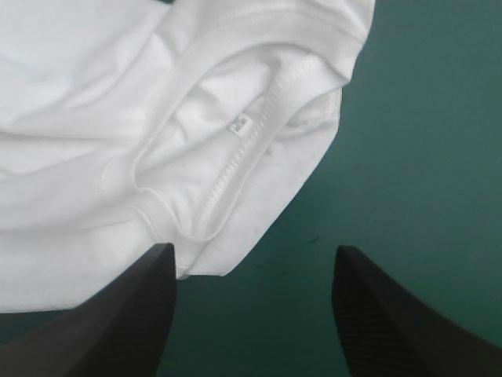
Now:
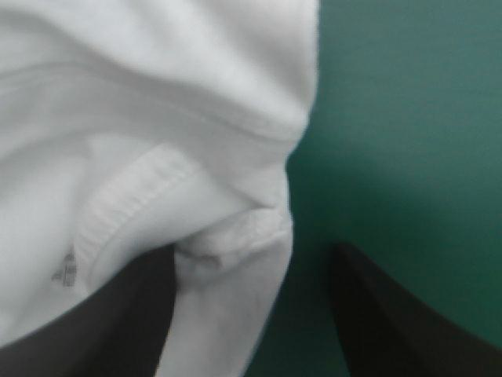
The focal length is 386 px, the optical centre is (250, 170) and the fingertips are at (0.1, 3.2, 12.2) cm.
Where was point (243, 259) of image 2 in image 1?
[320, 124]
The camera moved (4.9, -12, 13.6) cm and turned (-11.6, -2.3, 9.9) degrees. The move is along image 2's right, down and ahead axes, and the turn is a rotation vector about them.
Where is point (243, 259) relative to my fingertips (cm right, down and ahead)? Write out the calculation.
Same point in image 1: (320, 124)
Lens distortion: small
Without the rotation = (320, 124) rotated by (11.6, 2.3, -9.9) degrees = (324, 28)
Parallax in y = 28 - 259 = -231 px
Pixels from centre = 28 - 170 = -142 px
Depth = (focal length * move down - pixels from centre * move ahead) / parallax = (386 * (-12) - (-142) * 13.6) / (-231) = (-4632 - (-1931.2)) / (-231) = -2700.8 / (-231) = 11.7 cm
Right of the camera = (x - centre x) * depth / focal length = (243 - 250) * 11.7 / 386 = -0.2 cm
Down from the camera = (y - centre y) * depth / focal length = (259 - 170) * 11.7 / 386 = 2.7 cm
Offset = (right, down, depth) - fingertips = (-0.2, 2.7, 11.7) - (0.1, 3.2, 12.2) = (-0.3, -0.5, -0.5) cm
Between the fingers? yes
